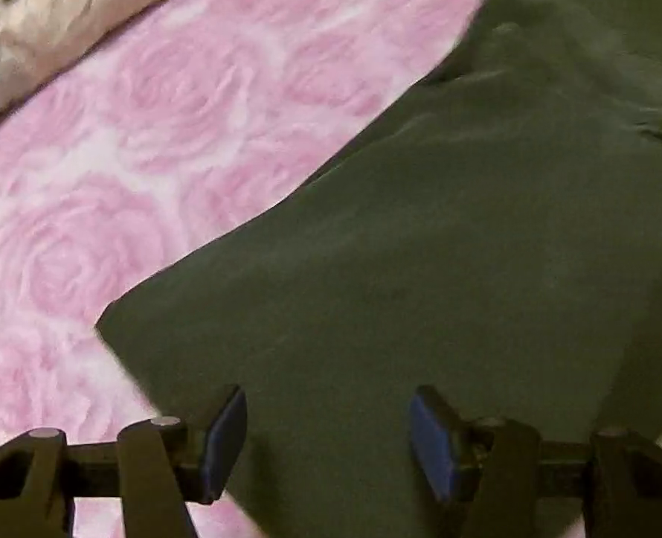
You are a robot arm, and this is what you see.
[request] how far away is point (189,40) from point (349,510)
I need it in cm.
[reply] 33.0
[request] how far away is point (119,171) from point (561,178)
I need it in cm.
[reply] 24.9
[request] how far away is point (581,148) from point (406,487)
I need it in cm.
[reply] 18.8
